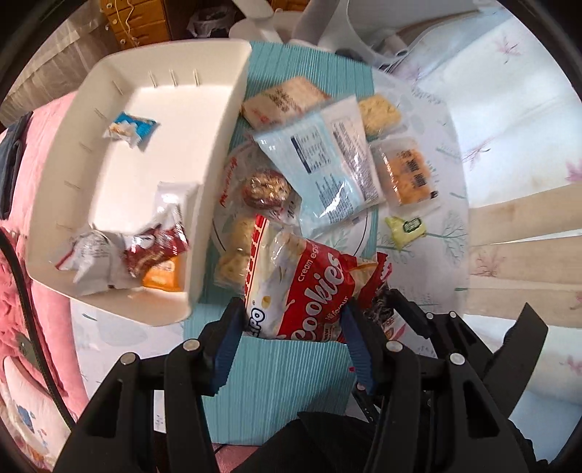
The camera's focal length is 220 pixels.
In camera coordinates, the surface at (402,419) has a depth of 41 millimeters.
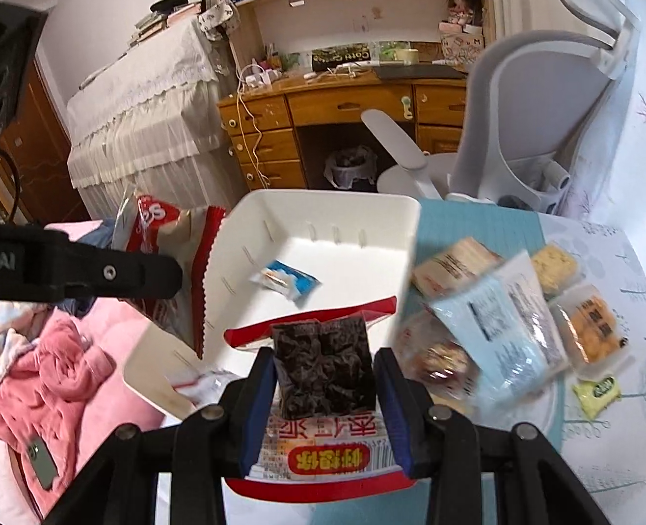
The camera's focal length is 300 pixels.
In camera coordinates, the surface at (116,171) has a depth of 1463 millimeters.
